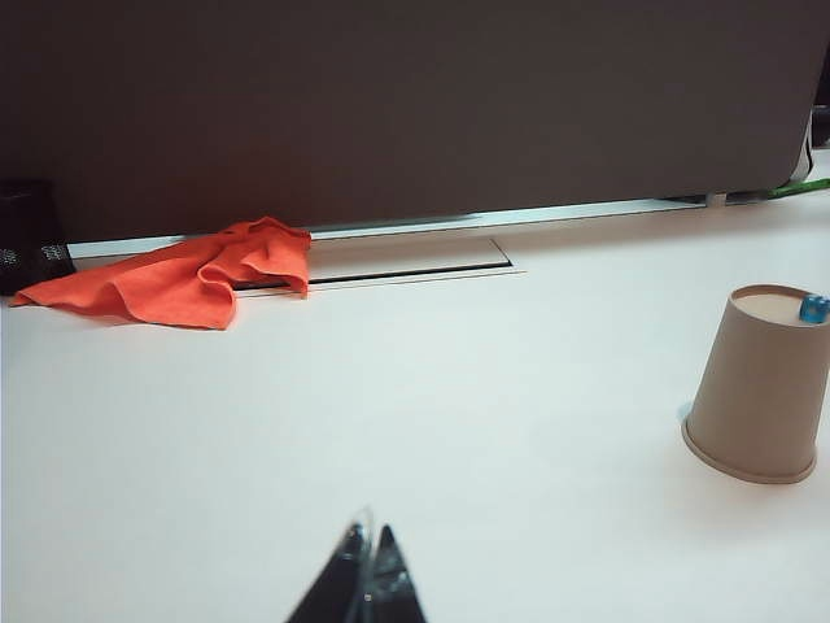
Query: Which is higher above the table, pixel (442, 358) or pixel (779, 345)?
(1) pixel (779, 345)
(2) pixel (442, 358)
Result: 1
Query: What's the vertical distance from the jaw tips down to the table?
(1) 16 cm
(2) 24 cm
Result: 1
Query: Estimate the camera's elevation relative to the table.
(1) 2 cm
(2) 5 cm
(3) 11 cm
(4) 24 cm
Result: 4
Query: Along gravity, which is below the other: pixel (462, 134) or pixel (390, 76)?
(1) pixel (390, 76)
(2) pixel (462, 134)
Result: 2
